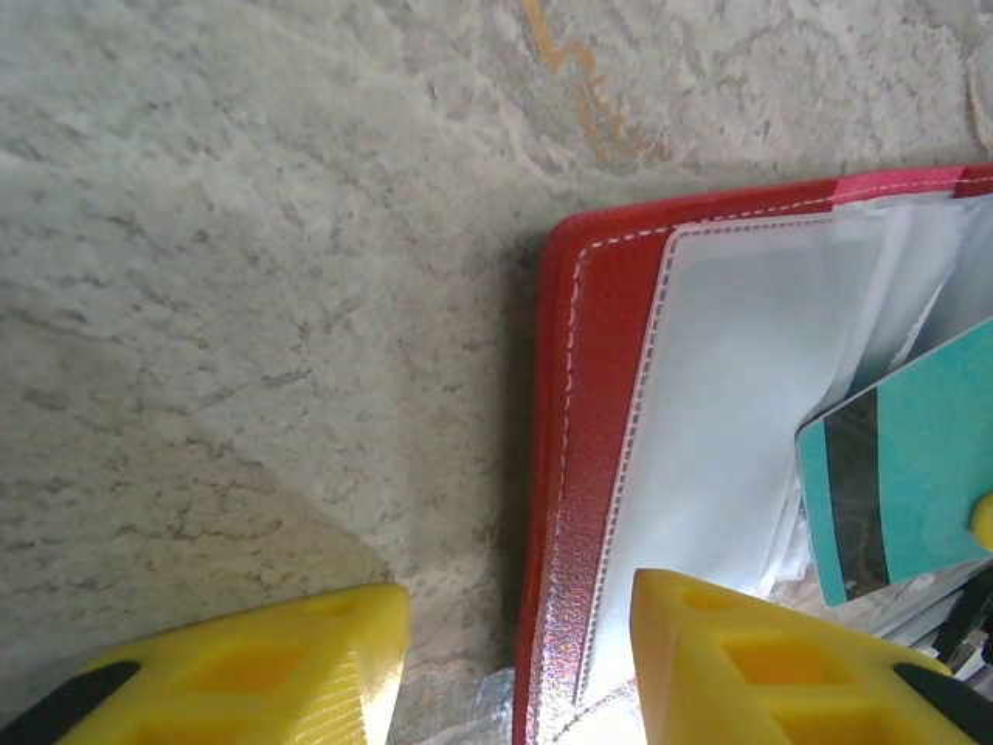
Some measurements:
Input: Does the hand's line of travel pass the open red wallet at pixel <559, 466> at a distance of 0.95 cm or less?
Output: No.
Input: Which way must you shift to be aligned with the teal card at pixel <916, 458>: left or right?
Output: Right.
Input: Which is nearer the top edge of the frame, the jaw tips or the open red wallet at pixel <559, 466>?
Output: The open red wallet at pixel <559, 466>.
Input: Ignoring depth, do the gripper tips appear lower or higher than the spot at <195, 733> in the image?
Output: Higher.
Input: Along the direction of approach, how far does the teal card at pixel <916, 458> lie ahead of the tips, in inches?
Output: 2.1 in.
